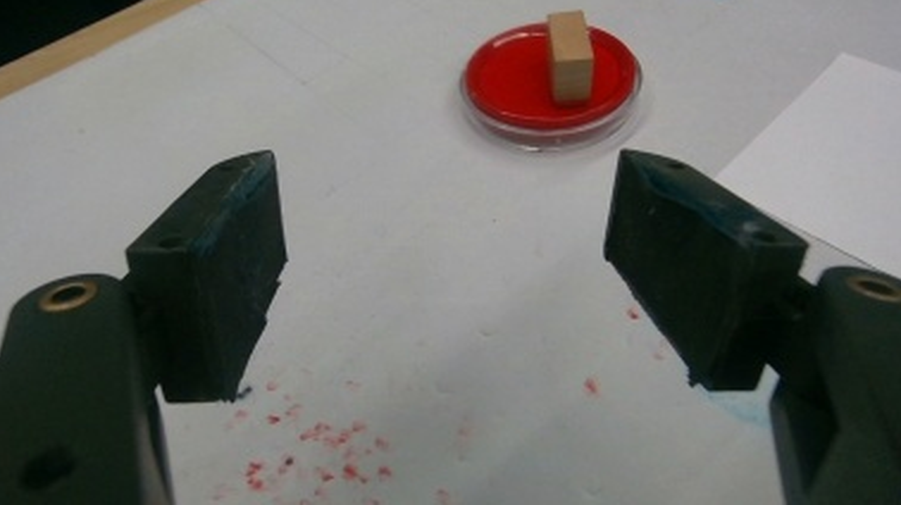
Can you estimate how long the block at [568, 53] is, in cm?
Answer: 3.9 cm
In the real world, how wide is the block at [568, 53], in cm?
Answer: 1.5 cm
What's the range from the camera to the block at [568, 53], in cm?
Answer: 20.2 cm
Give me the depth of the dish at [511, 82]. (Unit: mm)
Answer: 237 mm
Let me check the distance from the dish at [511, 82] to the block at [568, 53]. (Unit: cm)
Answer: 3.8 cm
